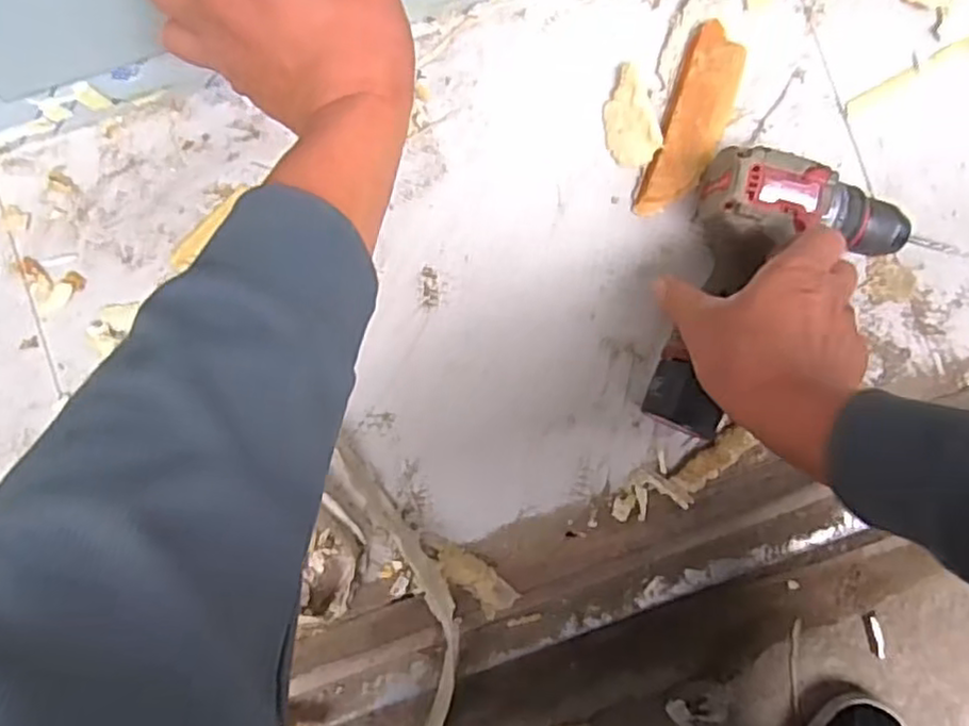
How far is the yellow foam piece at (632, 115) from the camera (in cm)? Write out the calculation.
Edge pixels: (620, 64), (641, 168)
Real size ≈ 7.7 cm
Apparent size = √((641 - 620)² + (168 - 64)²) = 106 px
Focal length ≈ 710 px
Depth = focal length × real size / apparent size = 710 × 7.7 / 106 = 51.6 cm
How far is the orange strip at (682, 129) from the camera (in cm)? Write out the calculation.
Edge pixels: (717, 19), (648, 215)
Real size ≈ 15.0 cm
Apparent size = √((717 - 648)² + (215 - 19)²) = 208 px
Depth = focal length × real size / apparent size = 710 × 15.0 / 208 = 51.2 cm
